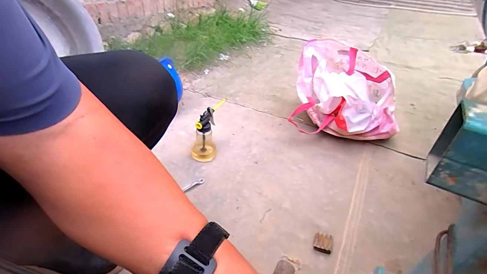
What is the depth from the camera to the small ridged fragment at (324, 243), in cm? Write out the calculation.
Edges: (313, 240), (333, 245)
Actual span across the view ~ 4.7 cm
Span in pixels = sqrt((333 - 313)**2 + (245 - 240)**2) = 21 px
Focal length ~ 250 px
Distance = focal length * actual span / span in pixels = 250 * 4.7 / 21 = 56.0 cm
